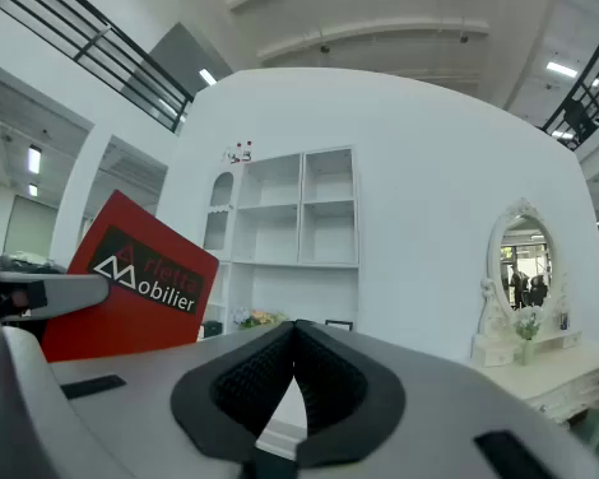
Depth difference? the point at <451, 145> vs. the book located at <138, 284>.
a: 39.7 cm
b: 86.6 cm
b
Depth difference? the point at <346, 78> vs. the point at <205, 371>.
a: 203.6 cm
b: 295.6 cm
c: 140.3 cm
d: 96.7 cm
c
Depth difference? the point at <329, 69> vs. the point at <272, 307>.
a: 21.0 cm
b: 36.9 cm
b
